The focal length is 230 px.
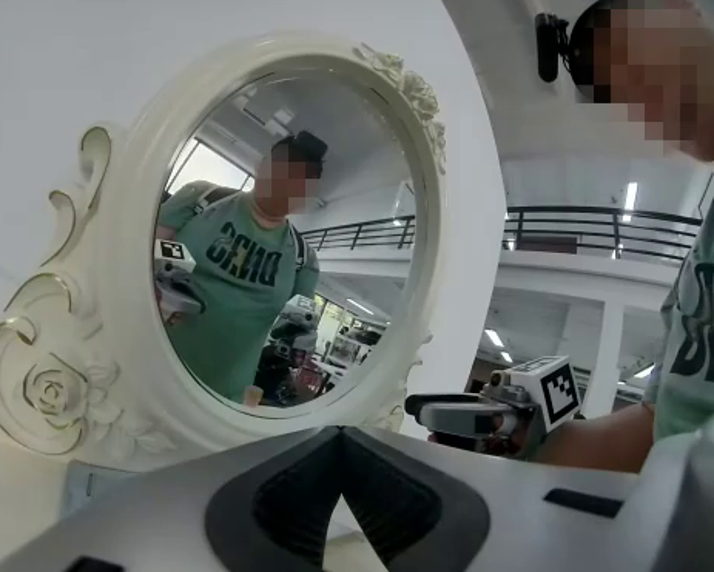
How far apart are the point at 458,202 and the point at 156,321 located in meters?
0.65

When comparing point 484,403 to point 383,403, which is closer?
point 484,403

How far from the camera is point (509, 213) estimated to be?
3.34 metres

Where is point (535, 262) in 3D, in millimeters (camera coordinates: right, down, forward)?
(2205, -330, 2511)

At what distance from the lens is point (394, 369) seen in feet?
1.40

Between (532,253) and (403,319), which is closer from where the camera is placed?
(403,319)

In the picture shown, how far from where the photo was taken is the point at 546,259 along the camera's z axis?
7.997 ft

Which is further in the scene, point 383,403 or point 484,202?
point 484,202

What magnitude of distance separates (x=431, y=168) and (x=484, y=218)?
47.1cm

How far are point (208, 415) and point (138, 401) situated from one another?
73mm

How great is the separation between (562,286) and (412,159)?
2900mm

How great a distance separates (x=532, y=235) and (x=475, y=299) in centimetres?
327.3

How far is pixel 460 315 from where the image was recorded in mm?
669

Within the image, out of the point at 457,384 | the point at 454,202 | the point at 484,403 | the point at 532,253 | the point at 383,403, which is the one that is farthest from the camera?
the point at 532,253

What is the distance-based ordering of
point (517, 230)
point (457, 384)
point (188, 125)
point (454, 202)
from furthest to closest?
point (517, 230)
point (457, 384)
point (454, 202)
point (188, 125)

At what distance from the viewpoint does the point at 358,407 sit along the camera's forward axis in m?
0.37

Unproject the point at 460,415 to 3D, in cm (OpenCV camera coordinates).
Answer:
(10.5, 12.7, 20.1)

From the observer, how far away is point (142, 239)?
156mm

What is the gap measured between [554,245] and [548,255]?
0.59 m

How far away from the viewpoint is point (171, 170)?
174 mm

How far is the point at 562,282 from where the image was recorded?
2.25 meters

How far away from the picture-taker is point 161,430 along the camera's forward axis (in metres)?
0.16

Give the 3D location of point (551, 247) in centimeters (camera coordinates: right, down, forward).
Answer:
(275.6, -60.8, 280.0)
